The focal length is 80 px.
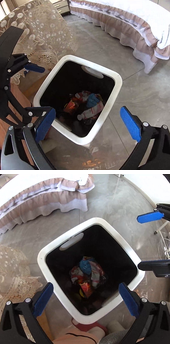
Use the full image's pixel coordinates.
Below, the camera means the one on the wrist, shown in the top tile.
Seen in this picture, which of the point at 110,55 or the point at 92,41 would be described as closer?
the point at 110,55

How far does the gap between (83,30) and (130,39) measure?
0.591 meters

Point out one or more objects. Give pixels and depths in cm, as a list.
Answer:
- frilled beige skirt [133,30]: 36.6 cm
- bin [118,83]: 18.8 cm

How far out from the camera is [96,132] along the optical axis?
0.153 m

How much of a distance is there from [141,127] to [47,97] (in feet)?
0.861

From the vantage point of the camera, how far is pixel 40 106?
0.674ft

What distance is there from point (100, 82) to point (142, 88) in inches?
14.52

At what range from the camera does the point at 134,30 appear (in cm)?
36.3

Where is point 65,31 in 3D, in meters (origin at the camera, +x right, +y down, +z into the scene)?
(-0.108, -0.287, 0.352)

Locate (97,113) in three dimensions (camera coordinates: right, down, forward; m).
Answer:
(0.062, 0.148, 0.394)

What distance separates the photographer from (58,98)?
0.312 m

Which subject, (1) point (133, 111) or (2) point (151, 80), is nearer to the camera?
(1) point (133, 111)

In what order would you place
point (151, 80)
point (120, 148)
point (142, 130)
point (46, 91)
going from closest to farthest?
point (142, 130), point (46, 91), point (120, 148), point (151, 80)

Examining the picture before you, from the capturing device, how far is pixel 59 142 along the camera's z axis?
0.402 metres

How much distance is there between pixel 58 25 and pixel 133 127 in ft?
1.494

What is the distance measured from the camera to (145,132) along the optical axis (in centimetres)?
4.9

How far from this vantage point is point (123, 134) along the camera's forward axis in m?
0.363

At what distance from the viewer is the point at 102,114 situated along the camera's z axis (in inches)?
6.62
